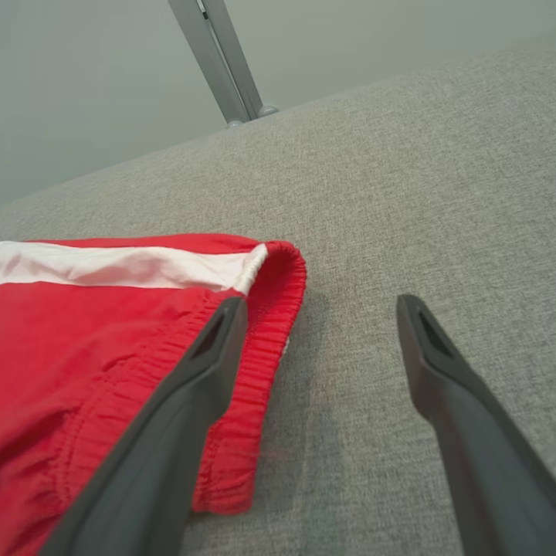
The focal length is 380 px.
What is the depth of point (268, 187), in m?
0.238
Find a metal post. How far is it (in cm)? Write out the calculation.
Pixel: (215, 54)
Endpoints: (199, 66), (240, 47)
Size in pixels = sqrt((240 - 199)^2 + (66 - 47)^2) = 45 px
True size ≈ 6.7 cm
Depth = focal length * true size / size in pixels = 380 * 6.7 / 45 = 56.6 cm
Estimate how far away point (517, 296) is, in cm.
14.7
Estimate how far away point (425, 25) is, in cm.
52.8
